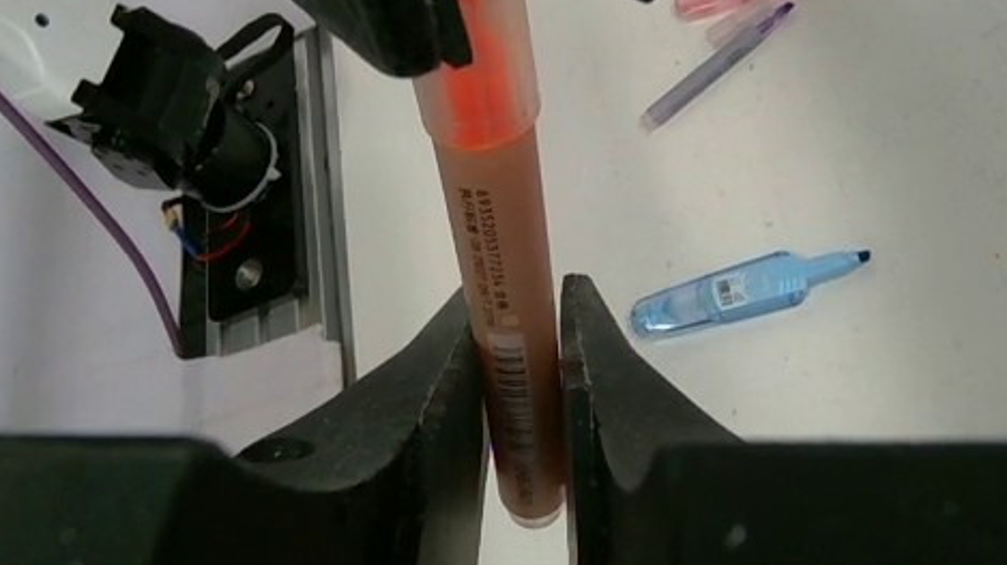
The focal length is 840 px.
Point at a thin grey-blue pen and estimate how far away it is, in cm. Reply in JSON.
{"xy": [735, 50], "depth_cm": 46.9}
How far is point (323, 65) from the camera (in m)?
0.600
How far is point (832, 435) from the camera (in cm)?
37.4
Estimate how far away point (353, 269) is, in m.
0.510
